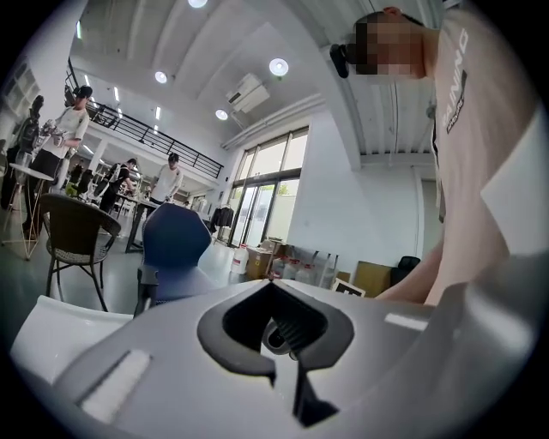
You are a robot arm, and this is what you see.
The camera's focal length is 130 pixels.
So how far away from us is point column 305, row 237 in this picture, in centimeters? 251.6 cm
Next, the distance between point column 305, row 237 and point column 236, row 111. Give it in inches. 204.0 in
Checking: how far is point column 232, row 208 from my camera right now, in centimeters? 472.9 cm
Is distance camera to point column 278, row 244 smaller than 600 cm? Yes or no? yes
